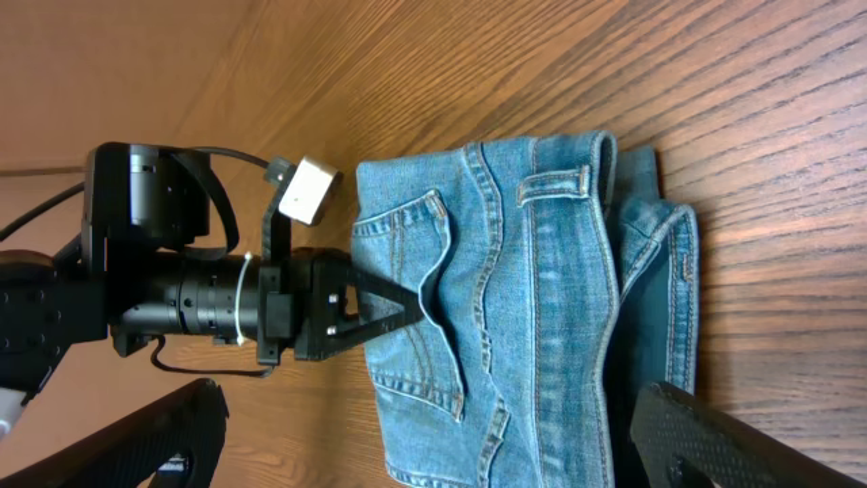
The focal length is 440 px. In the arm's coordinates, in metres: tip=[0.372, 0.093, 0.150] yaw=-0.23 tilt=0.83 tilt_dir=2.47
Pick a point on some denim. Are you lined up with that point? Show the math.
Denim: pixel (524, 228)
Spot straight below the gripper: (651, 300)
Error right in the picture ≈ -0.052 m
Error up in the picture ≈ 0.030 m
Picture right, in the arm's axes = (cos(yaw), sin(yaw)) = (cos(-0.23), sin(-0.23)) = (0.974, -0.228)
Picture up, in the arm's axes = (-sin(yaw), cos(yaw)) = (0.228, 0.974)
Move = error right × picture right + error up × picture up = -0.052 × (0.974, -0.228) + 0.030 × (0.228, 0.974) = (-0.044, 0.041) m
Goal = tip + move = (0.372, 0.093) + (-0.044, 0.041) = (0.328, 0.134) m
Distance to move = √((-0.044)² + 0.041²) = 0.060 m
Lined up (within 0.02 m)? 0.060 ≥ 0.02, so no
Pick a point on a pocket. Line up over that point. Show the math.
Pocket: pixel (401, 239)
Spot straight below the gripper: (651, 300)
Error right in the picture ≈ -0.144 m
Error up in the picture ≈ 0.018 m
Picture right, in the arm's axes = (cos(yaw), sin(yaw)) = (cos(-0.23), sin(-0.23)) = (0.974, -0.228)
Picture up, in the arm's axes = (-sin(yaw), cos(yaw)) = (0.228, 0.974)
Move = error right × picture right + error up × picture up = -0.144 × (0.974, -0.228) + 0.018 × (0.228, 0.974) = (-0.136, 0.050) m
Goal = tip + move = (0.372, 0.093) + (-0.136, 0.050) = (0.236, 0.143) m
Distance to move = √((-0.136)² + 0.050²) = 0.145 m
Lined up before the move (within 0.02 m)? 0.145 ≥ 0.02, so no
